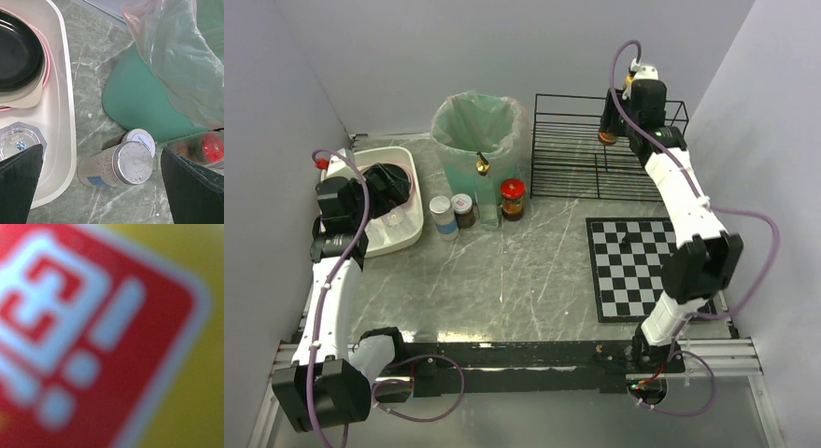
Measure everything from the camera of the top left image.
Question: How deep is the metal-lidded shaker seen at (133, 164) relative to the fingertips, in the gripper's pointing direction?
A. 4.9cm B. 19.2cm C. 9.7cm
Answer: A

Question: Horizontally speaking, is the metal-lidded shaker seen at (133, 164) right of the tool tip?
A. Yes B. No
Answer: A

